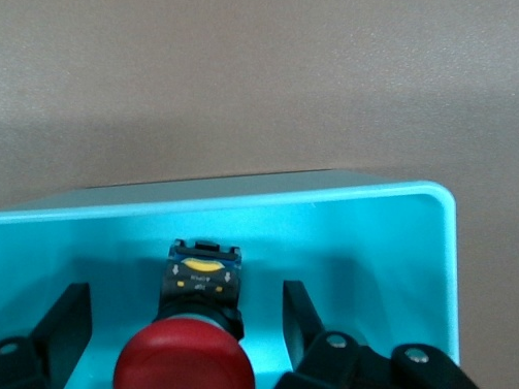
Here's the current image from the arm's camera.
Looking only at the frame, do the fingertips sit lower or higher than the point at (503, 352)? higher
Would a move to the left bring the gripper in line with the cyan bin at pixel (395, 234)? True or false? false
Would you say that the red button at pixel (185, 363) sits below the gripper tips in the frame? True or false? true
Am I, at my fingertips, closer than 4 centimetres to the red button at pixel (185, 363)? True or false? false
